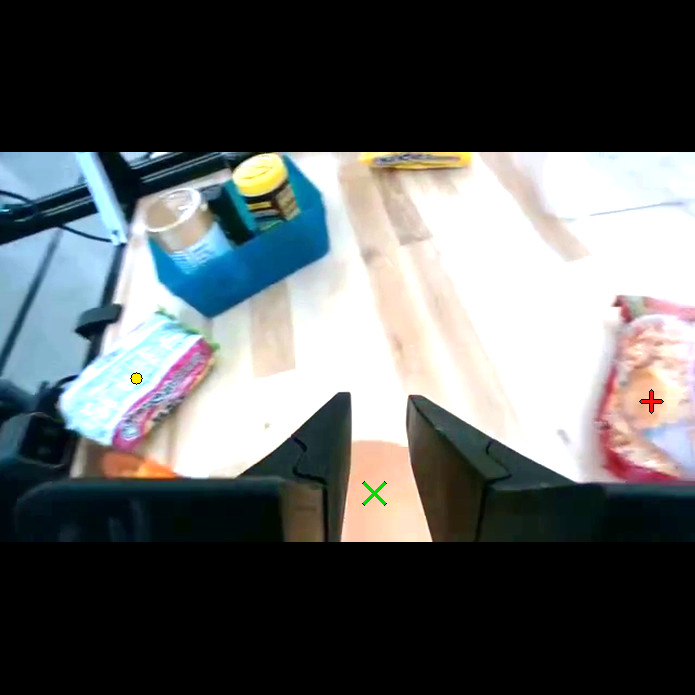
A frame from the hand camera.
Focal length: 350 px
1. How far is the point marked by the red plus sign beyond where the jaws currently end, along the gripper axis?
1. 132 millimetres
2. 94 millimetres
2
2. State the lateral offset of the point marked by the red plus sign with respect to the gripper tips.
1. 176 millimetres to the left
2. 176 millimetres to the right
2
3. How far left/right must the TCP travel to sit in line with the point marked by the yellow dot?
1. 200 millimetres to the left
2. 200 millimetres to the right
1
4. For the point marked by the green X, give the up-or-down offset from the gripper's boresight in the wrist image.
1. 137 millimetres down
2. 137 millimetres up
1
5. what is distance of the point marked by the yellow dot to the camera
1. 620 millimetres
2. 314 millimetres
2
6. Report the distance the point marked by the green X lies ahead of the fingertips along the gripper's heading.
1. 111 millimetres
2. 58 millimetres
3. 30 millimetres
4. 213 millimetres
1
